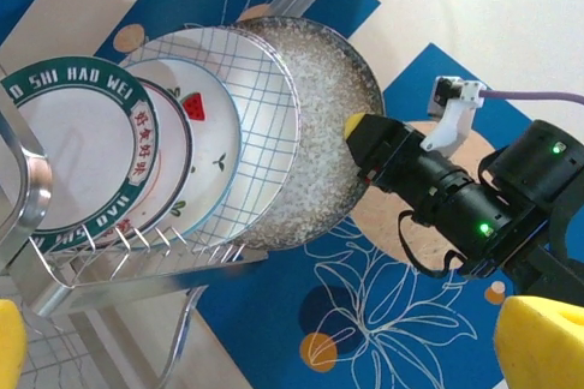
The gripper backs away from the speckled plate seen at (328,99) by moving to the left.
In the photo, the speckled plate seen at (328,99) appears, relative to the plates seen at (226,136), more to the right.
